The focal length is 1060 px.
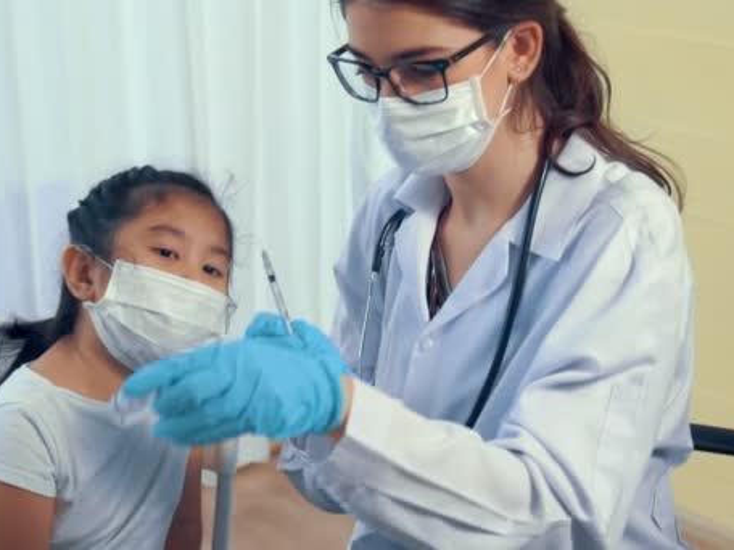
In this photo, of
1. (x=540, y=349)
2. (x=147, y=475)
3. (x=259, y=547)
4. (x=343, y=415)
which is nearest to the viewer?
(x=343, y=415)

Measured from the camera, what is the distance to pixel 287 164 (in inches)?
92.8

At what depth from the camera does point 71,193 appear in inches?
78.2

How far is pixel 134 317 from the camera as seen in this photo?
4.00ft

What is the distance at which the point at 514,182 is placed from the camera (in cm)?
121

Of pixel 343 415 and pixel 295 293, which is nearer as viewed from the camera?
pixel 343 415

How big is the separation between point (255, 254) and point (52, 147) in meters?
0.58

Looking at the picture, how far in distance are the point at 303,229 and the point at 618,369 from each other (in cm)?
150

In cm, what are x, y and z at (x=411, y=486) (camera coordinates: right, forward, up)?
(4, 91, -18)

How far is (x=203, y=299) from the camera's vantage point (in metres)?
1.24

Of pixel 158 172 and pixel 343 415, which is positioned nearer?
pixel 343 415

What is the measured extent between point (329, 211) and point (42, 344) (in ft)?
3.90

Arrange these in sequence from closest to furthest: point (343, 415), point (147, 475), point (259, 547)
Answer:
point (343, 415)
point (147, 475)
point (259, 547)

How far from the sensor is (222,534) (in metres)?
1.37

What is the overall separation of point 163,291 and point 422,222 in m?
0.32

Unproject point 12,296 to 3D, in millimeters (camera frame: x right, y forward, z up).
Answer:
(-662, 1978, -41)

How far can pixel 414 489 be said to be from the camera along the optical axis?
913mm

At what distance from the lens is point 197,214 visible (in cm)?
128

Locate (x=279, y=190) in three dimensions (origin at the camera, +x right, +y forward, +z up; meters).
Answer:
(-0.19, 2.36, 0.19)

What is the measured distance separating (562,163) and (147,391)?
0.56 meters

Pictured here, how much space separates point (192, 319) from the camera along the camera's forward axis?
4.03 feet

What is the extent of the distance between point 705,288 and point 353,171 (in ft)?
2.73

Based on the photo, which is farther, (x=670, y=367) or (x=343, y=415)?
(x=670, y=367)
